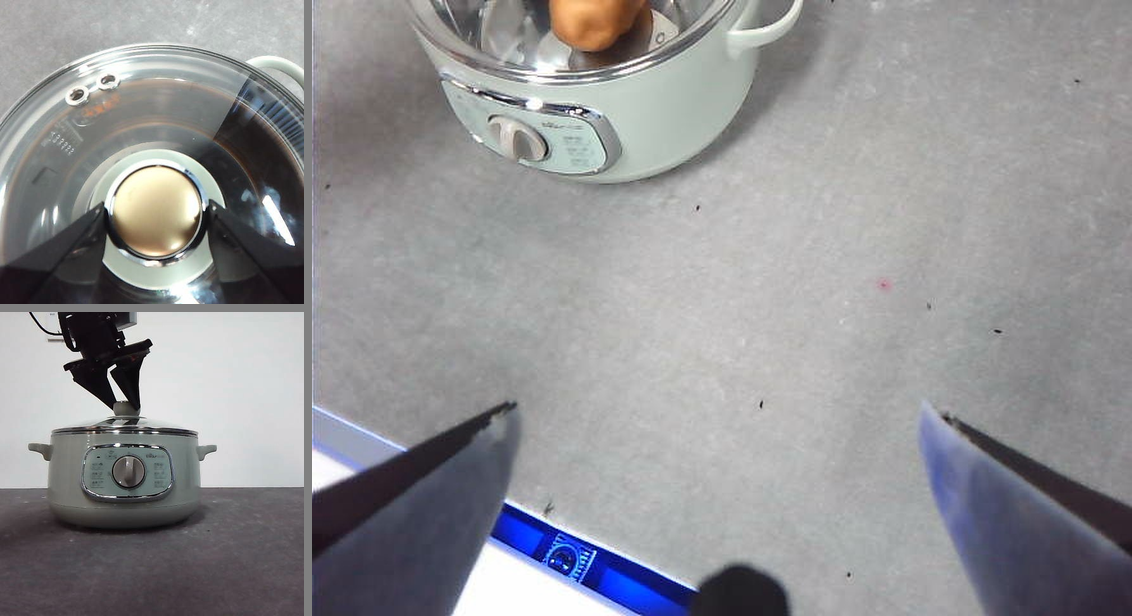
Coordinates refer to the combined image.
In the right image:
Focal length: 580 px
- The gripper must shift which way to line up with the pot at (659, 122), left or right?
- left
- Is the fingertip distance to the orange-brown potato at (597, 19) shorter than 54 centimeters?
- yes
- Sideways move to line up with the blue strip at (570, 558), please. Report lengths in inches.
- 4.3 inches left
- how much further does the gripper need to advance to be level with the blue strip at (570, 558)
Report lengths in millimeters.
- about 187 millimeters
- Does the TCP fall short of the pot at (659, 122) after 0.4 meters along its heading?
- no
